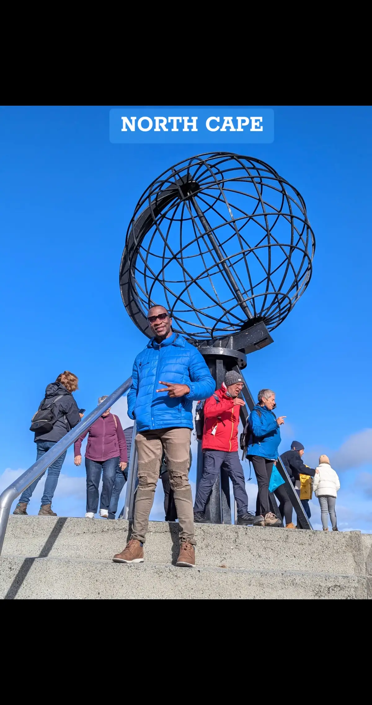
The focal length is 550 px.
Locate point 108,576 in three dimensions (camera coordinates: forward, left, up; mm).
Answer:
(2898, 408, -1171)

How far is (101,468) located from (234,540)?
113 inches

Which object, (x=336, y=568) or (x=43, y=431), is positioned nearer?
(x=336, y=568)

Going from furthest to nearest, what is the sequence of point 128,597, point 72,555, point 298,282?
point 298,282 > point 72,555 > point 128,597

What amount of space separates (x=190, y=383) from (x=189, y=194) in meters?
2.75

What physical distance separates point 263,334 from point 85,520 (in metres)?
2.81

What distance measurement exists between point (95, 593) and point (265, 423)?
262 centimetres

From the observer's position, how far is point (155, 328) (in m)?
3.82

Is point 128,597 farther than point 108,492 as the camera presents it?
No

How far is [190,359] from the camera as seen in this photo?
3.75m

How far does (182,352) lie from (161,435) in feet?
1.88

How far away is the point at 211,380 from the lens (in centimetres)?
366

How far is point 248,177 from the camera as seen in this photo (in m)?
5.54

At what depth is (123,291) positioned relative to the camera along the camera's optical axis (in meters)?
5.96

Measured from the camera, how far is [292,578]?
3.01 metres

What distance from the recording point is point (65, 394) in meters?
5.72

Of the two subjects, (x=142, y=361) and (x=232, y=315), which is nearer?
(x=142, y=361)

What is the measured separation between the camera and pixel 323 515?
303 inches

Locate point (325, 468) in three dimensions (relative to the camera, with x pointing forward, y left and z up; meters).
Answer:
(7.82, -1.96, -1.63)

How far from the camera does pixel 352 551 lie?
356cm

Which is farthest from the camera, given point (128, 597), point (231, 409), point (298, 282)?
point (298, 282)

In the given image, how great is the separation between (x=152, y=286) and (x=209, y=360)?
1009mm

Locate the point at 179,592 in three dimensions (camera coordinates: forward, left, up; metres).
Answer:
(2.91, 0.04, -1.26)
